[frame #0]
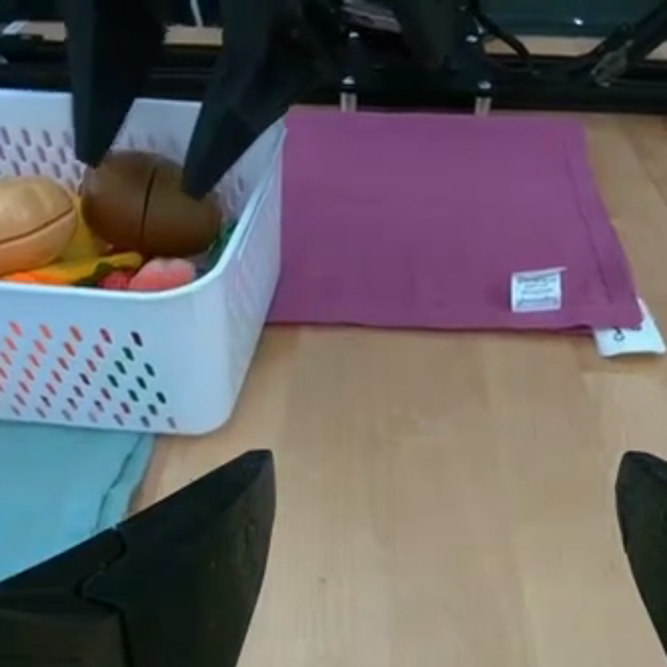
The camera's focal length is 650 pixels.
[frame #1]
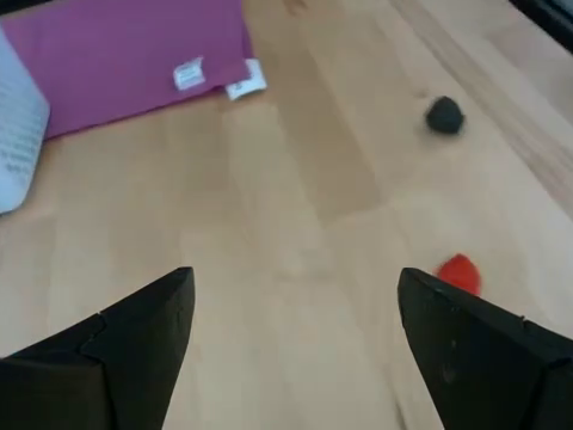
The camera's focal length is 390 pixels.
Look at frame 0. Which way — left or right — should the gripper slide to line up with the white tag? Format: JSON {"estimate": "right"}
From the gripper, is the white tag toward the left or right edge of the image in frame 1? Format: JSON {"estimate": "left"}
